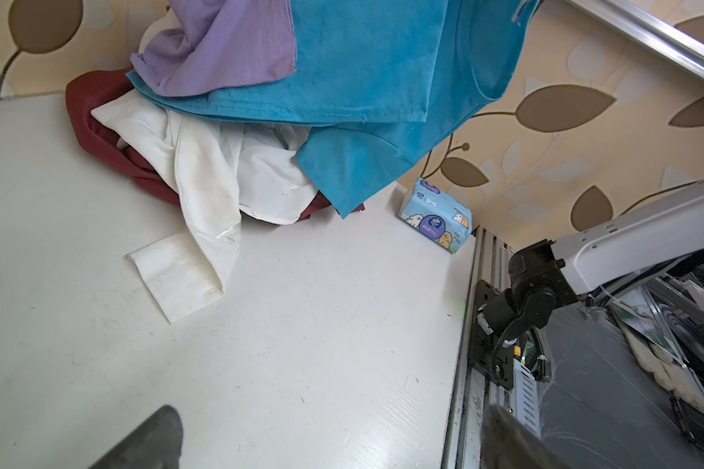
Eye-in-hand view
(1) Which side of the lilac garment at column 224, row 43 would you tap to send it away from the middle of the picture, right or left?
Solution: right
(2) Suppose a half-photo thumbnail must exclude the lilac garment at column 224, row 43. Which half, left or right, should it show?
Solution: right
